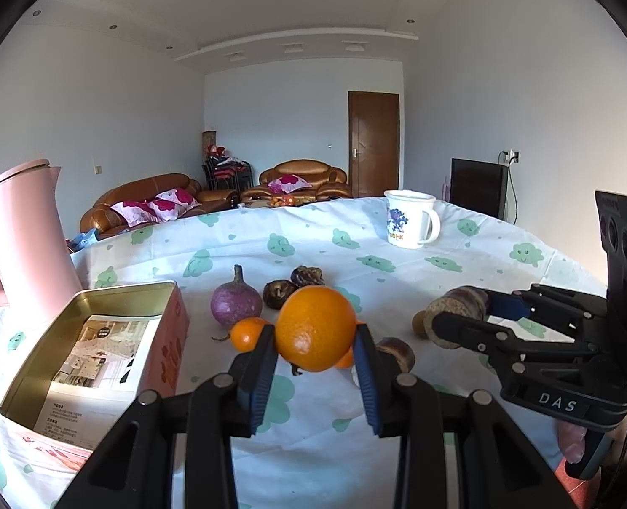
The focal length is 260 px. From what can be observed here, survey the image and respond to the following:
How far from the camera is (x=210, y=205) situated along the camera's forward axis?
9.777 feet

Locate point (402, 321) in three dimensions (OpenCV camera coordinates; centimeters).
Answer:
(9.3, 6.9, 25.1)

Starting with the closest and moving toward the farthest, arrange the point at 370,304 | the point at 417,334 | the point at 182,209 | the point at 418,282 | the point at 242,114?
the point at 417,334, the point at 370,304, the point at 418,282, the point at 182,209, the point at 242,114

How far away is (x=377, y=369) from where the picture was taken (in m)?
0.081

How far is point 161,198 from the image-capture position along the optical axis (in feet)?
8.255

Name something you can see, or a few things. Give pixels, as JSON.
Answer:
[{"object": "open pink tin box", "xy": [91, 358]}]

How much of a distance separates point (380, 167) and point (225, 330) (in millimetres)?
4415

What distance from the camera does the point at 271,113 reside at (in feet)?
12.905

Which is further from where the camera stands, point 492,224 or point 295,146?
point 295,146

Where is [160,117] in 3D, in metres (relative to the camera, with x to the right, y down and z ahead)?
(-2.193, -2.009, 2.851)

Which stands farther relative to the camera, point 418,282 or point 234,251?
point 234,251

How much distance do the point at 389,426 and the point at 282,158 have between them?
14.794 ft

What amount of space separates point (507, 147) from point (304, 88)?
3546 mm

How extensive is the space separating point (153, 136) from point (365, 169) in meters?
3.388

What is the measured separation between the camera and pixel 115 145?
6.984 ft

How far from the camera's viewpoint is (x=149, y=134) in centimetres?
269.5

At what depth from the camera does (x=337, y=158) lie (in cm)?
415.1

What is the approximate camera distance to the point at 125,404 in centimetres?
13.8
